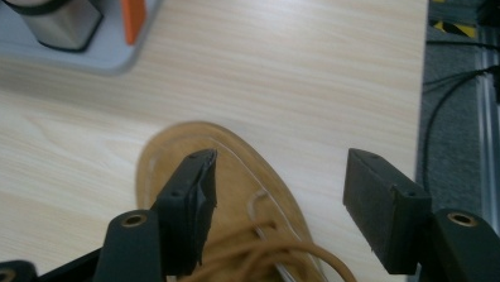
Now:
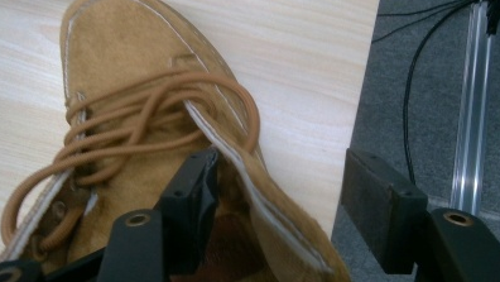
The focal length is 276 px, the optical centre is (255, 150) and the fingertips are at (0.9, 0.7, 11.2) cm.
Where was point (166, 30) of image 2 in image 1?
[239, 169]
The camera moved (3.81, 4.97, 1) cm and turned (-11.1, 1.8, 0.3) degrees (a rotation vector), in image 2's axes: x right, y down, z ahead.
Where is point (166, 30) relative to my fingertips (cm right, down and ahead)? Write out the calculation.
Same point in image 1: (239, 169)
Lens distortion: small
With the camera's turn undone = (239, 169) rotated by (11.1, -1.8, -0.3) degrees = (230, 115)
Parallax in y = 115 - 30 = 85 px
Pixels from centre = 115 - 150 = -35 px
Depth = (focal length × move down - pixels from centre × move ahead) / parallax = (276 × 4.97 - (-35) × 1) / 85 = (1371.72 - (-35)) / 85 = 1406.72 / 85 = 16.5 cm
Right of the camera = (x - centre x) × depth / focal length = (166 - 255) × 16.5 / 276 = -5.3 cm
Down from the camera = (y - centre y) × depth / focal length = (30 - 150) × 16.5 / 276 = -7.2 cm
Offset = (right, down, depth) - fingertips = (-5.3, -7.2, 16.5) - (0.9, 0.7, 11.2) = (-6.2, -7.9, 5.3) cm
Is that point where the fingertips would close? no
